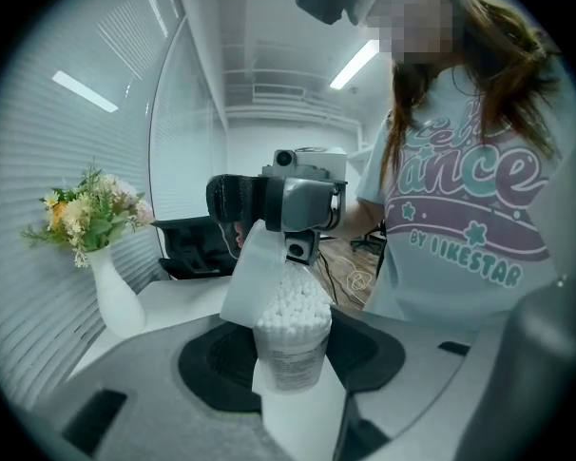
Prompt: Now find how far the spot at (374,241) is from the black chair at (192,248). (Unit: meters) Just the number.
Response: 3.17

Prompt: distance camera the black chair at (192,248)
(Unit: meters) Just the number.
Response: 0.34

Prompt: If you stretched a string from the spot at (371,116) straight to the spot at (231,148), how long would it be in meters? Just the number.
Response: 2.94

